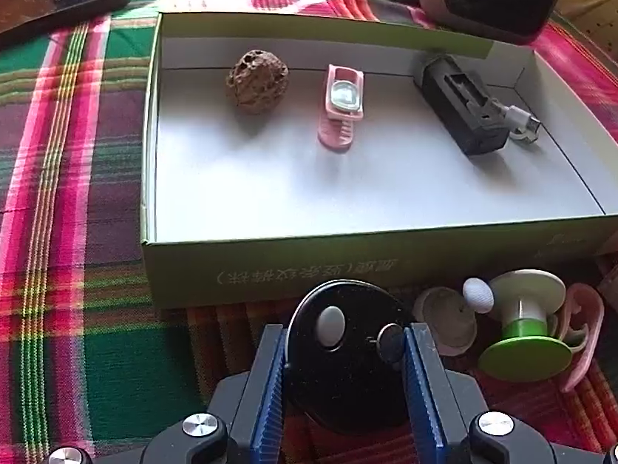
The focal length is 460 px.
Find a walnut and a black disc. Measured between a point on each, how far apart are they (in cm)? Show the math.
Walnut: pixel (256, 83), depth: about 19.6 cm
Black disc: pixel (346, 388), depth: about 10.9 cm
Gap across the image: about 11.1 cm
Depth gap = 19.6 - 10.9 = 8.7 cm
Straight-line distance = sqrt(gap across the image^2 + depth gap^2) = sqrt(11.1^2 + 8.7^2) = 14.1 cm
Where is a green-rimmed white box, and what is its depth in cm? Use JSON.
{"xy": [248, 210], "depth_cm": 17.6}
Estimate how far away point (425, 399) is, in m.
0.084
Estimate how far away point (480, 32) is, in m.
0.341
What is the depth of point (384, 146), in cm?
22.1
